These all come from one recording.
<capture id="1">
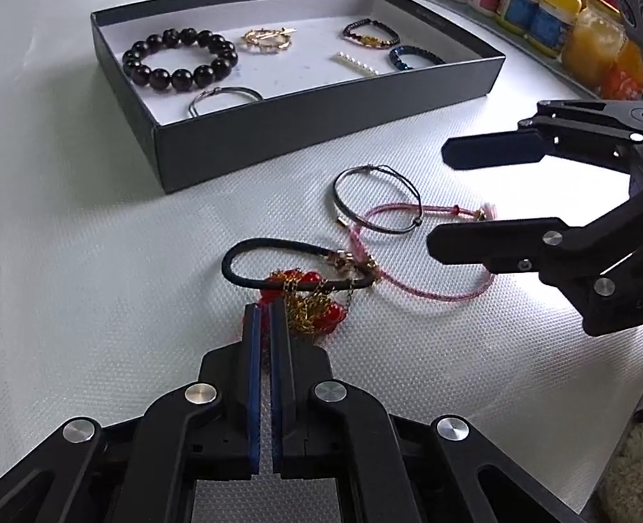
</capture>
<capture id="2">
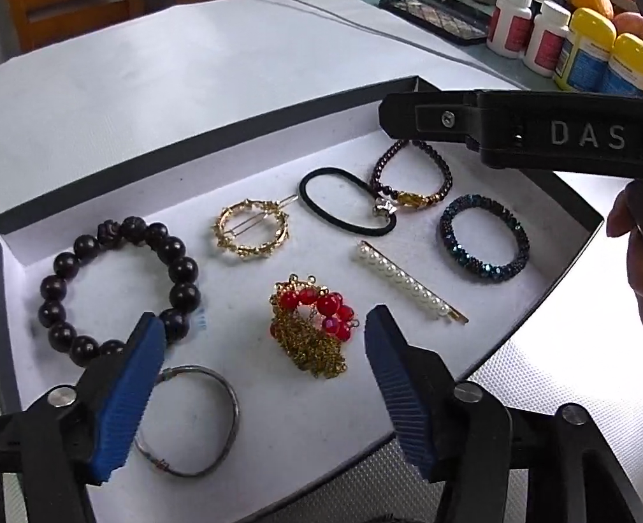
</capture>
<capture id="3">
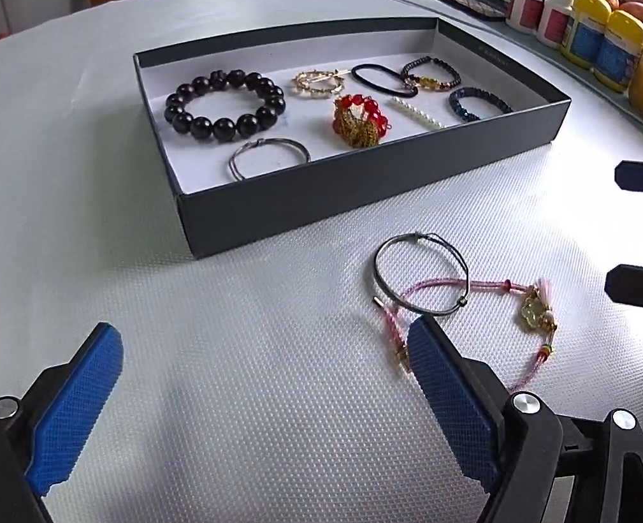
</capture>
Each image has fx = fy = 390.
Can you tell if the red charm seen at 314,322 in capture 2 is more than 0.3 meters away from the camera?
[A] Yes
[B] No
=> B
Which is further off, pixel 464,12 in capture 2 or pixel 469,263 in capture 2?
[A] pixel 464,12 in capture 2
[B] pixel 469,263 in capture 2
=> A
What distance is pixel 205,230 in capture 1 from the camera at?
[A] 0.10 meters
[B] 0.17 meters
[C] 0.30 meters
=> B
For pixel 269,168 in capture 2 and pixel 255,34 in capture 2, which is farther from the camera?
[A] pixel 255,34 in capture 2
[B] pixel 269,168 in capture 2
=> A
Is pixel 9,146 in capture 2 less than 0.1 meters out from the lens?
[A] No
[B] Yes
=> A
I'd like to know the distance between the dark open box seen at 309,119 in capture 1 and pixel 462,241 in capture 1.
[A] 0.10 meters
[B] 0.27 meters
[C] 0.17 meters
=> A
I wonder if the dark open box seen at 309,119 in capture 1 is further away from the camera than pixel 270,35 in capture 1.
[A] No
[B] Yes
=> A
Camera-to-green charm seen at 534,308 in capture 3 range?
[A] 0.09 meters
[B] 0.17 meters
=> B
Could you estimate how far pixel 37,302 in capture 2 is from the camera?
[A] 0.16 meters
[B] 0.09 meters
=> A
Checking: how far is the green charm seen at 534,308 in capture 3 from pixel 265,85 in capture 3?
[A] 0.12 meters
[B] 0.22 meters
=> B
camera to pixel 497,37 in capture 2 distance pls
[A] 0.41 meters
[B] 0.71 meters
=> A
